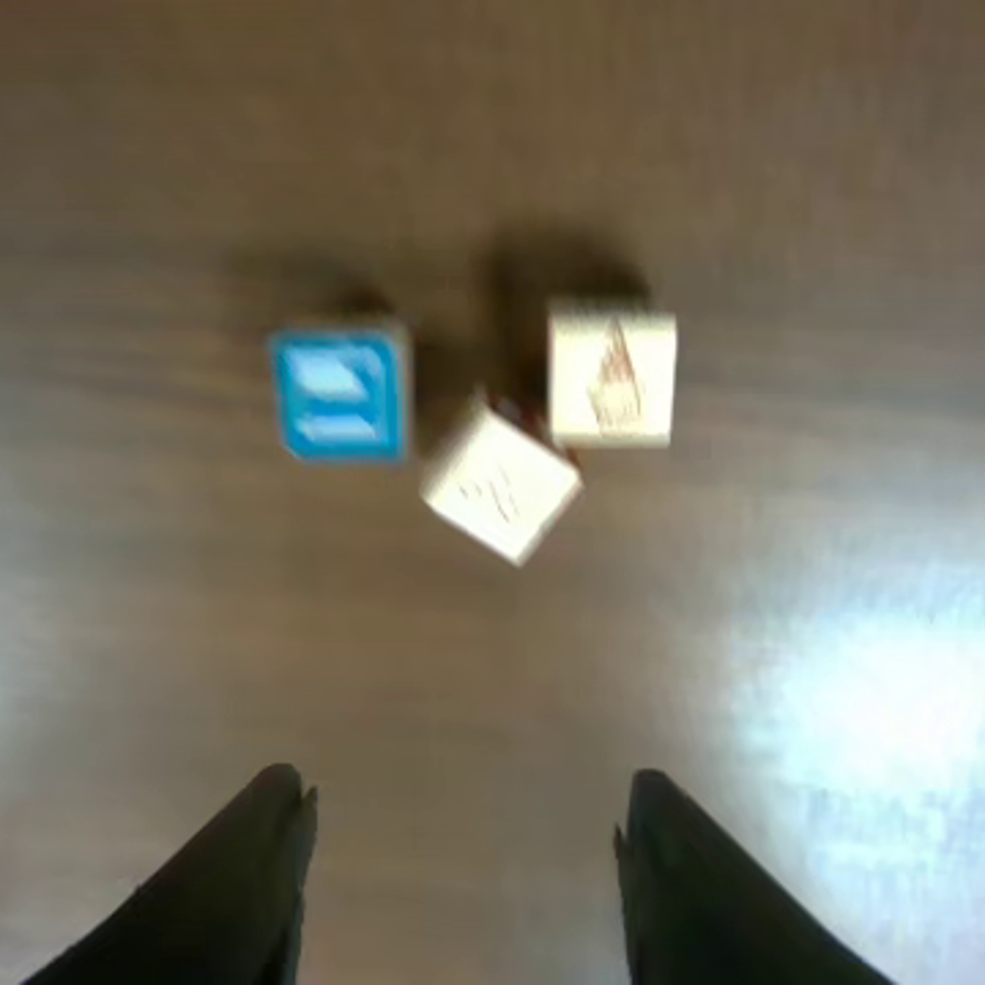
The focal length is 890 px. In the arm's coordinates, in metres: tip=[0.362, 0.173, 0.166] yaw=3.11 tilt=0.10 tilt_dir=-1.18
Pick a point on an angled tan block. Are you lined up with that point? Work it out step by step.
Angled tan block: pixel (496, 485)
Going straight down, the gripper lands at: (485, 437)
Offset right in the picture ~ 0.003 m
Offset up in the picture ~ -0.013 m
Picture right, in the arm's axes = (cos(yaw), sin(yaw)) = (cos(3.11), sin(3.11)) = (-1.000, 0.032)
Picture up, in the arm's axes = (-sin(yaw), cos(yaw)) = (-0.032, -1.000)
Move = offset right * picture right + offset up * picture up = 0.003 * (-1.000, 0.032) + (-0.013) * (-0.032, -1.000) = (-0.003, 0.013) m
New position = tip + move = (0.362, 0.173) + (-0.003, 0.013) = (0.359, 0.186) m
Length of the move = sqrt((-0.003)**2 + 0.013**2) = 0.013 m
Lined up (within 0.02 m)? 0.013 < 0.02, so yes
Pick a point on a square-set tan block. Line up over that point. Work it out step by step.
Square-set tan block: pixel (611, 376)
Going straight down, the gripper lands at: (485, 437)
Offset right in the picture ~ 0.031 m
Offset up in the picture ~ 0.017 m
Picture right, in the arm's axes = (cos(yaw), sin(yaw)) = (cos(3.11), sin(3.11)) = (-1.000, 0.032)
Picture up, in the arm's axes = (-sin(yaw), cos(yaw)) = (-0.032, -1.000)
Move = offset right * picture right + offset up * picture up = 0.031 * (-1.000, 0.032) + 0.017 * (-0.032, -1.000) = (-0.032, -0.016) m
New position = tip + move = (0.362, 0.173) + (-0.032, -0.016) = (0.330, 0.157) m
Length of the move = sqrt((-0.032)**2 + (-0.016)**2) = 0.036 m
Already lined up (within 0.02 m)? 0.036 >= 0.02, so no
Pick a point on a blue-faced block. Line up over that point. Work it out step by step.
Blue-faced block: pixel (337, 398)
Going straight down, the gripper lands at: (485, 437)
Offset right in the picture ~ -0.038 m
Offset up in the picture ~ 0.011 m
Picture right, in the arm's axes = (cos(yaw), sin(yaw)) = (cos(3.11), sin(3.11)) = (-1.000, 0.032)
Picture up, in the arm's axes = (-sin(yaw), cos(yaw)) = (-0.032, -1.000)
Move = offset right * picture right + offset up * picture up = -0.038 * (-1.000, 0.032) + 0.011 * (-0.032, -1.000) = (0.038, -0.012) m
New position = tip + move = (0.362, 0.173) + (0.038, -0.012) = (0.400, 0.161) m
Length of the move = sqrt(0.038**2 + (-0.012)**2) = 0.040 m
Already lined up (within 0.02 m)? 0.040 >= 0.02, so no
